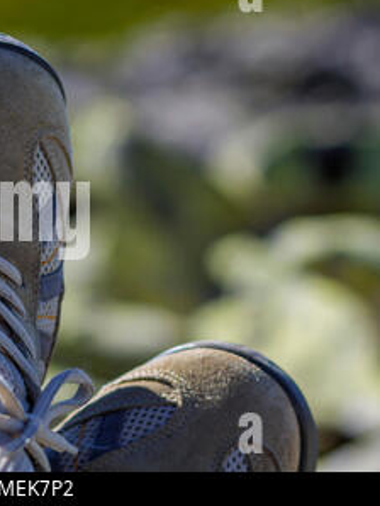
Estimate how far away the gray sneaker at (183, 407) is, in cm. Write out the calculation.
Edges: (58, 427), (316, 425)
Actual span parallel to the image plane: about 8.9 cm
Apparent span = sqrt((316 - 58)^2 + (427 - 425)^2) = 258 px
Focal length: about 4210 px
Distance = focal length * actual span / apparent span = 4210 * 8.9 / 258 = 145.2 cm
